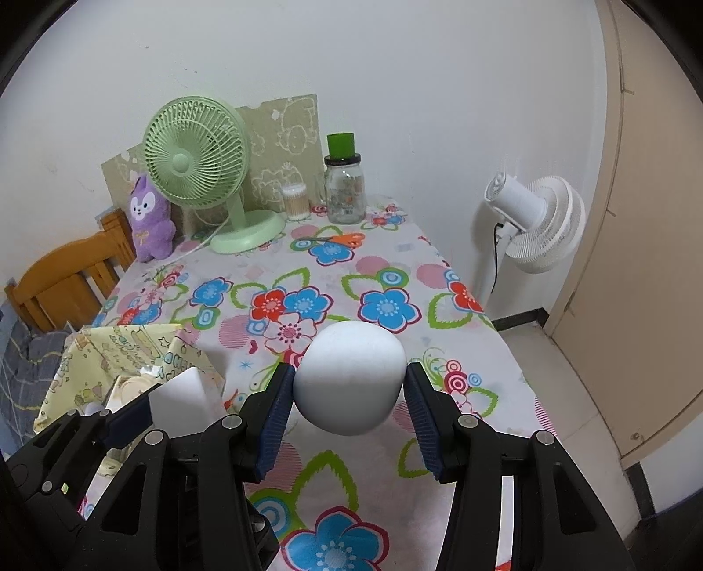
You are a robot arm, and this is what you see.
(1) If the camera were focused on the white egg-shaped ball, would switching to the white fan located at (543, 215) mean focusing nearer?
A. no
B. yes
Solution: A.
(2) If I poke the green fan located at (196, 139) on its right side, will it slide toward the centre of the photo?
A. no
B. yes
Solution: A.
(3) If someone wrongly assumed the white egg-shaped ball and the green fan located at (196, 139) were equally far from the camera, would they overestimate or underestimate how big the green fan located at (196, 139) is compared with the white egg-shaped ball?
A. overestimate
B. underestimate
Solution: B.
(4) Which way would a fan aimed from the white fan located at (543, 215) at the white egg-shaped ball push the air, left or right as seen by the camera?
A. left
B. right
Solution: A.
(5) To make 'the white fan located at (543, 215) is ___ the camera than the green fan located at (196, 139)' false, which would you put in the blank, closer to or farther from?
A. closer to
B. farther from
Solution: A.
(6) Drawing a vertical divider line midway between the white fan located at (543, 215) and the white egg-shaped ball, which side of it is the white egg-shaped ball on, right or left?
A. left
B. right
Solution: A.
